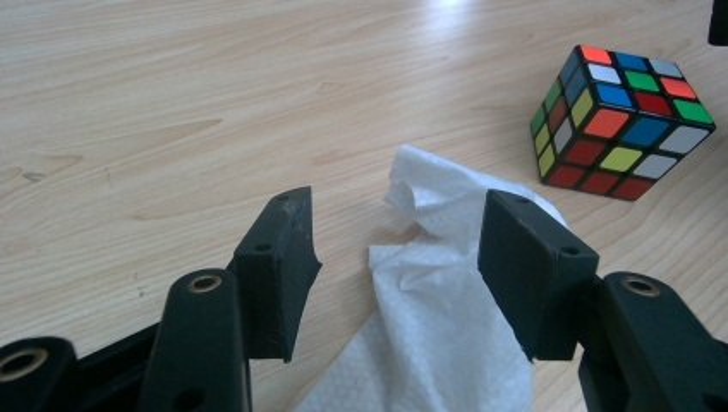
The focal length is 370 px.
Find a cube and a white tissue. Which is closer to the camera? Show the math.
Cube: pixel (622, 121), depth ≈ 17.3 cm
White tissue: pixel (433, 357), depth ≈ 14.5 cm
Depths: 14.5 < 17.3
Closer to the camera: white tissue
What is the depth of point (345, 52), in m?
0.276
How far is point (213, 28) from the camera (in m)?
0.278
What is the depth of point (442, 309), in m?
0.156
